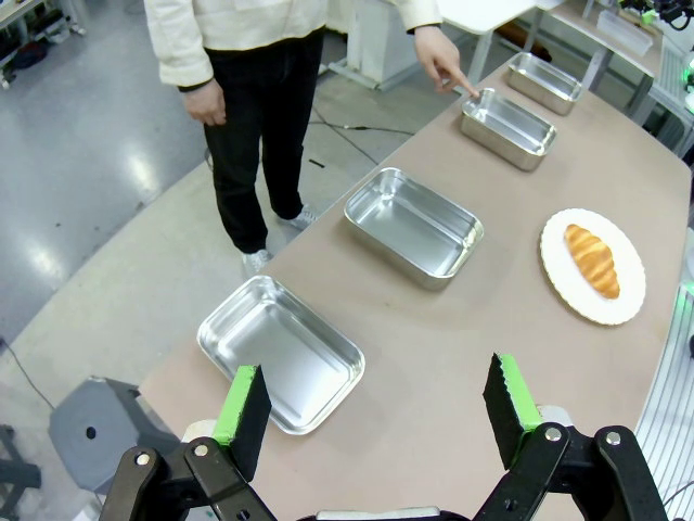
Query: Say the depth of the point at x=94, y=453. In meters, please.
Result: Roughly 0.773 meters
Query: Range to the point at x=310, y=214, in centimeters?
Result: Roughly 166.5 centimeters
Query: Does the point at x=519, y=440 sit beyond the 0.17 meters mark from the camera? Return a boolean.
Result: False
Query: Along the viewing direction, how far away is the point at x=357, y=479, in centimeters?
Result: Roughly 42.2 centimeters
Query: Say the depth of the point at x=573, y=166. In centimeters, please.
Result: Roughly 70.1 centimeters
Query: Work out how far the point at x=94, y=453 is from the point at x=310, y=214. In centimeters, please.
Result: Roughly 123.0 centimeters
